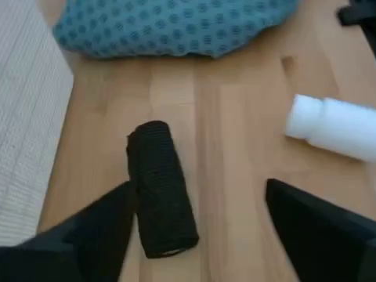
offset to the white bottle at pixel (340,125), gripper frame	right: 10.9 centimetres, then up: 0.6 centimetres, then forward: 7.9 centimetres
